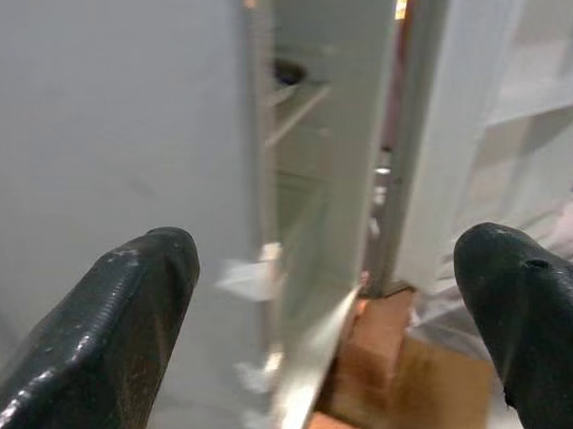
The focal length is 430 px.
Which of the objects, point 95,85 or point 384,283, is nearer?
point 95,85

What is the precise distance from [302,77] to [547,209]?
2.148 feet

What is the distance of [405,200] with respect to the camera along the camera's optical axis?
749mm

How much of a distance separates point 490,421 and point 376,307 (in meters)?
0.348

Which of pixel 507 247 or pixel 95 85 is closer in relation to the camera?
pixel 507 247

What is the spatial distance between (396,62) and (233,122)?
460mm

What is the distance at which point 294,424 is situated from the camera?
65.8 centimetres

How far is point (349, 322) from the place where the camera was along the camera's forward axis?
86.5cm

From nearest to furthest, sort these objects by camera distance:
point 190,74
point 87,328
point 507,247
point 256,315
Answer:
point 87,328, point 507,247, point 190,74, point 256,315

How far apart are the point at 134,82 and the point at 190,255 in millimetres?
182

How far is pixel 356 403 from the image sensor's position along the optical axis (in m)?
0.930

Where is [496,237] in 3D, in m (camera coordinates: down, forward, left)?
(0.005, 0.088, -0.043)

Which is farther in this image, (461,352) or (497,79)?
(461,352)

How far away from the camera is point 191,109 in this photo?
0.790 feet

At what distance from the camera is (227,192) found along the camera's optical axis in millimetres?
265

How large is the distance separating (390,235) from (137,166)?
597mm

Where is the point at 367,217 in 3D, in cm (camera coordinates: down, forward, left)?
(0.6, 78.0, -14.7)

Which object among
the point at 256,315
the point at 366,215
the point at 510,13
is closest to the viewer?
the point at 256,315

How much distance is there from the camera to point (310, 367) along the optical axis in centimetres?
73.9

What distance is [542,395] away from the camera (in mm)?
69

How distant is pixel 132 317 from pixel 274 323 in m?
0.307

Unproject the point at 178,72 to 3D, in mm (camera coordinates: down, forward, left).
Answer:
(-75, 231, 57)

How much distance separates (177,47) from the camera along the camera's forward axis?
22.3 centimetres
